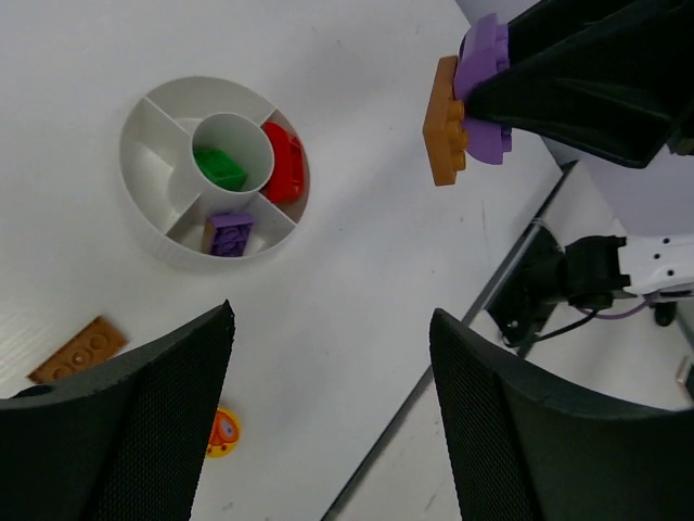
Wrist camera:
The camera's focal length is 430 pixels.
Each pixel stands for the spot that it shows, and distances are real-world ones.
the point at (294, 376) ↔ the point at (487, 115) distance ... 314 millimeters
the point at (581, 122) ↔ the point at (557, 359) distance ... 550 millimeters
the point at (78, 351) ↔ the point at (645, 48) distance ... 391 millimeters
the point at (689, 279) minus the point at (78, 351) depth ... 118 millimeters
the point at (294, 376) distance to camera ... 423 millimeters
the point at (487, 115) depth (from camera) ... 195 millimeters
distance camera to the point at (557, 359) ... 643 millimeters
